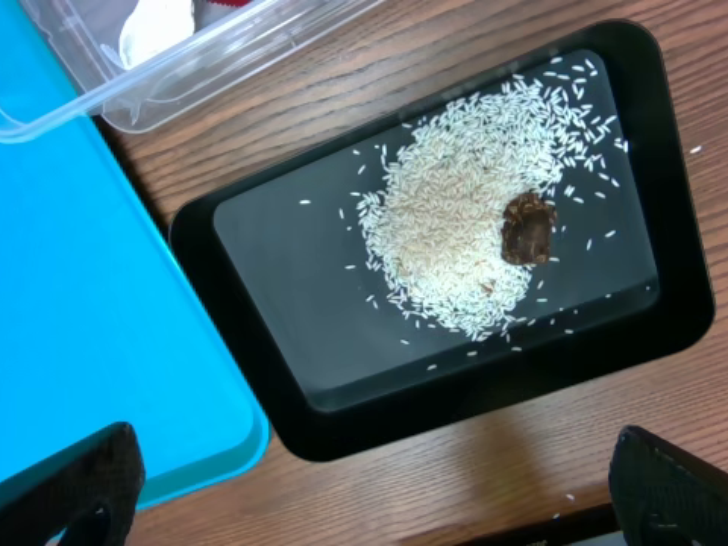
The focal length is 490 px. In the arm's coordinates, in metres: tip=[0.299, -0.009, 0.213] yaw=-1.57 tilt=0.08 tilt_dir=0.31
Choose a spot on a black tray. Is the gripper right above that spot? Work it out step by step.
Black tray: pixel (355, 389)
Spot straight below the gripper: (384, 205)
Offset right in the picture ≈ -0.019 m
Offset up in the picture ≈ -0.132 m
Picture right, in the arm's axes = (cos(yaw), sin(yaw)) = (cos(-1.57), sin(-1.57)) = (0.001, -1.000)
Picture up, in the arm's axes = (-sin(yaw), cos(yaw)) = (1.000, 0.001)
Move = offset right * picture right + offset up * picture up = -0.019 * (0.001, -1.000) + (-0.132) * (1.000, 0.001) = (-0.132, 0.019) m
Target = tip + move = (0.299, -0.009) + (-0.132, 0.019) = (0.167, 0.010) m
Distance to move = sqrt((-0.132)^2 + 0.019^2) = 0.133 m
Lined up (within 0.02 m)? 0.133 >= 0.02, so no
